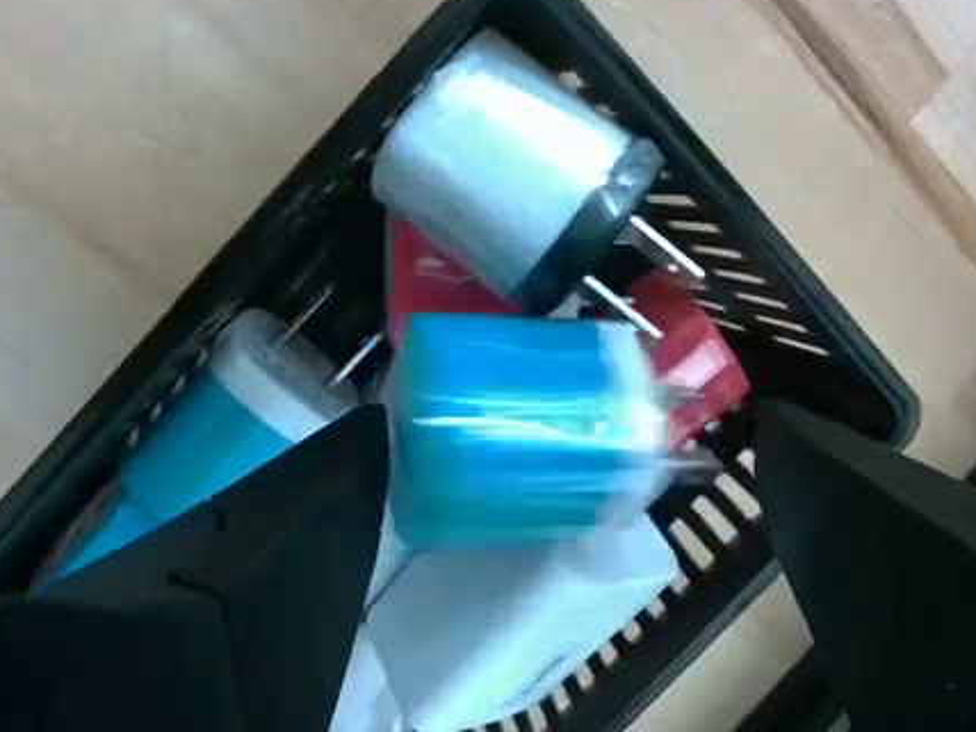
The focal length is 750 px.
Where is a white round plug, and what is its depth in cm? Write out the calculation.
Pixel: (505, 163)
Edges: (486, 285), (609, 115)
Size in pixels = sqrt((609 - 486)**2 + (285 - 115)**2) = 210 px
Actual size ~ 3.0 cm
Distance = focal length * actual size / size in pixels = 750 * 3.0 / 210 = 10.7 cm
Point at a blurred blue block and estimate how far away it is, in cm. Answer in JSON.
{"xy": [518, 425], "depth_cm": 10.3}
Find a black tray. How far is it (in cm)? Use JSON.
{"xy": [831, 379], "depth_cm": 14.1}
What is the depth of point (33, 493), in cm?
11.2
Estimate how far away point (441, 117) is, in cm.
10.0
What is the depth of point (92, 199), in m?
0.144
